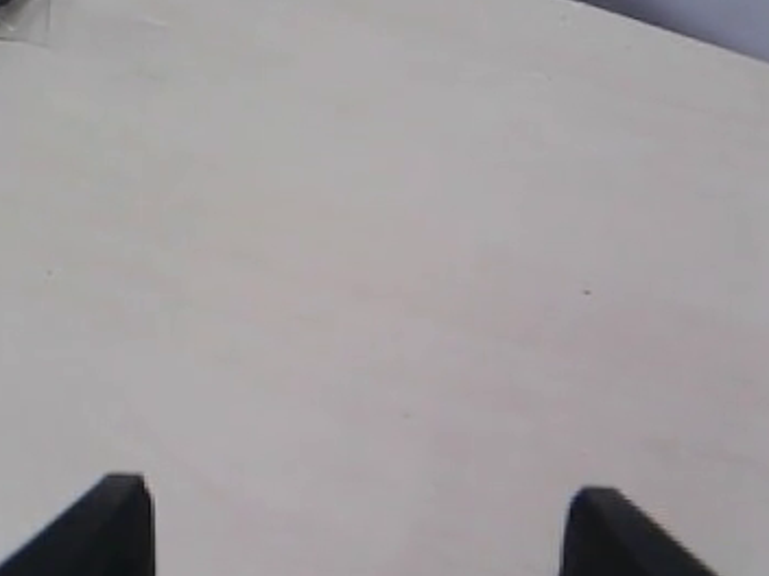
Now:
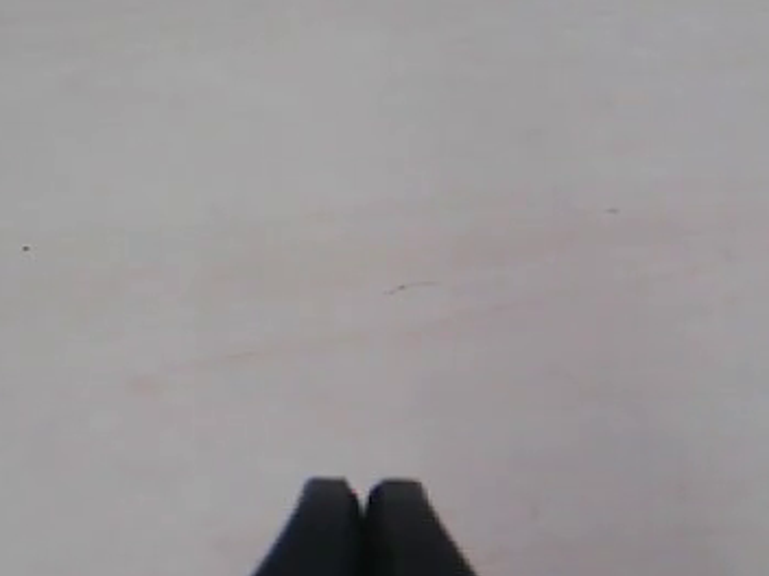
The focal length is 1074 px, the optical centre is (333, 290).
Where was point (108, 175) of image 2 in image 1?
[658, 252]
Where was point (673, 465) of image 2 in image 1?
out of view
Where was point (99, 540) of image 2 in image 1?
hidden
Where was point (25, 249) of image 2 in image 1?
[576, 289]
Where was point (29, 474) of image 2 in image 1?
[547, 482]
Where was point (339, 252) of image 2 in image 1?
out of view
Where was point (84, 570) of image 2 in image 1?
out of view
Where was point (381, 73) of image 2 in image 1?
out of view
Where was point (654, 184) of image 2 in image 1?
out of view
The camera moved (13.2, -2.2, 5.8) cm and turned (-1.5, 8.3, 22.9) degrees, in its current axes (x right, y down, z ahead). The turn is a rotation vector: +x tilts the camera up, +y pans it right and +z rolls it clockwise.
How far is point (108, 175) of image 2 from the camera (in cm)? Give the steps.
Match in image 1: (658, 252)
Lens distortion: small
Corrected for the turn = (658, 252) rotated by (1.5, -8.3, -22.9) degrees = (455, 136)
Parallax in x = 455 - 108 = 347 px
Pixels from centre = 455 - 333 = 122 px
Depth = (focal length × move right - pixels from centre × move ahead) / parallax = (1074 × 13.2 - 122 × 5.8) / 347 = (14176.8 - 707.6) / 347 = 13469.2 / 347 = 38.8 cm
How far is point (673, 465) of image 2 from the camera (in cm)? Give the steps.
Match in image 1: out of view, so can't triangulate
Depth ≈ 35.0 cm
